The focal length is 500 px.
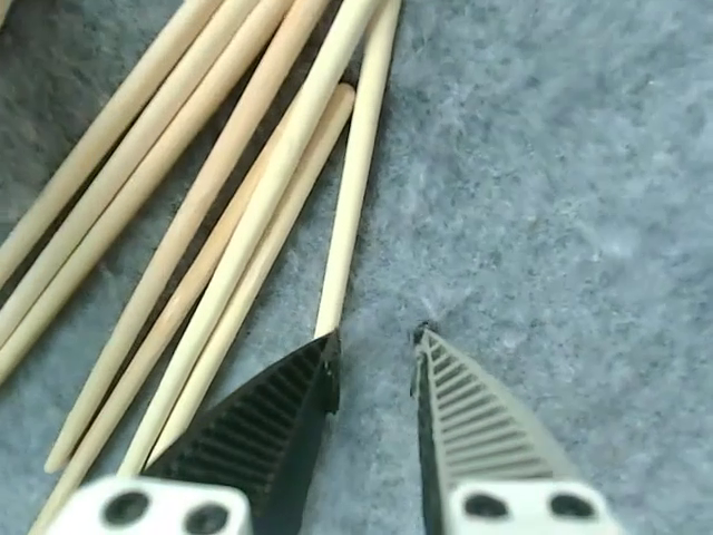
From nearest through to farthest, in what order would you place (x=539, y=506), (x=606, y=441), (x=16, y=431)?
1. (x=539, y=506)
2. (x=606, y=441)
3. (x=16, y=431)

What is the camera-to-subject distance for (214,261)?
0.12m

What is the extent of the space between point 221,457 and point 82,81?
3.45 inches

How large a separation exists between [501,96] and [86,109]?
92 mm

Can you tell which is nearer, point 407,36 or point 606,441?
point 407,36

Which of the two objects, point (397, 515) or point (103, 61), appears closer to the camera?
point (103, 61)

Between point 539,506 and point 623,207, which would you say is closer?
point 539,506

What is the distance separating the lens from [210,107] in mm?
109

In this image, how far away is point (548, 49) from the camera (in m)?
0.10

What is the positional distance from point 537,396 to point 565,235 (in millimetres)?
41

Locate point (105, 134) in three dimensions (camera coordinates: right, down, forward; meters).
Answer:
(-0.056, -0.030, 0.114)

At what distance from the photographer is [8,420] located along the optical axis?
14.9 cm

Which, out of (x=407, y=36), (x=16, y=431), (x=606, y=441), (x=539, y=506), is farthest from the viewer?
(x=16, y=431)

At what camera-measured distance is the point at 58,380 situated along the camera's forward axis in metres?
0.14

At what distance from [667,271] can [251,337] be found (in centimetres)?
9.9

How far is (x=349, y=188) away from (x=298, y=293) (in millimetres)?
30

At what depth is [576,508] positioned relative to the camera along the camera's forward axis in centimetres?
7.3

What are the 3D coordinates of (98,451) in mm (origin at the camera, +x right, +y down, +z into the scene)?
(-75, 54, 148)

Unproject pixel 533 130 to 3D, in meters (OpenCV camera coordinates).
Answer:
(0.037, -0.028, 0.105)

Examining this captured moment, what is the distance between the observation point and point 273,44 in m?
0.10

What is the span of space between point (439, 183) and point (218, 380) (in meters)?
0.08

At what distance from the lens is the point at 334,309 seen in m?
0.12

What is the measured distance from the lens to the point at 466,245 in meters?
0.11
